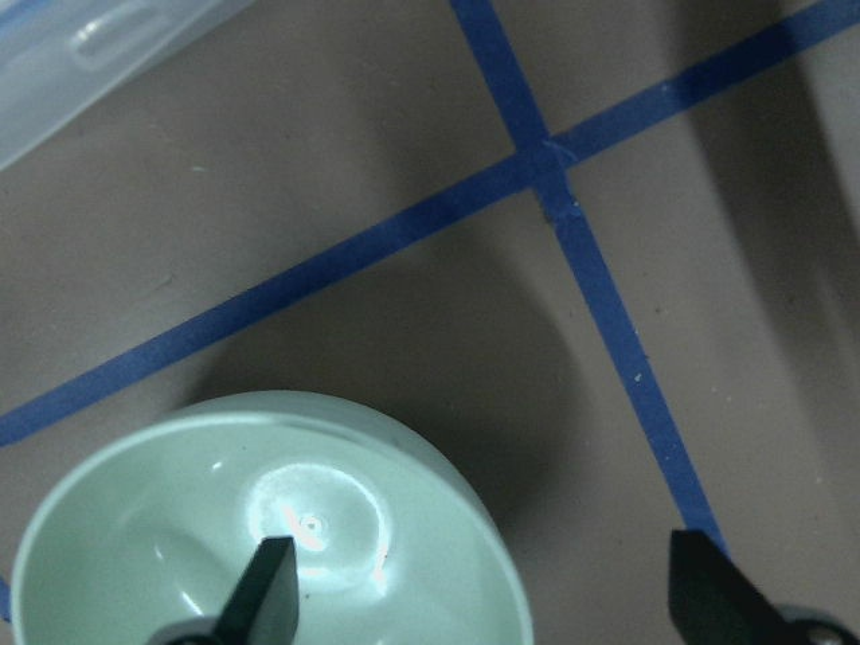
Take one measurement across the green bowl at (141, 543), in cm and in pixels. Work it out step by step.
Physical size ≈ 11.2 cm
Edges: (32, 518), (489, 518)
Apparent size = 489 - 32 = 457 px
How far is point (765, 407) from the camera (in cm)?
19.9
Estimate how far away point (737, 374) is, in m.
0.20
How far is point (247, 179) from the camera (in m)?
0.18
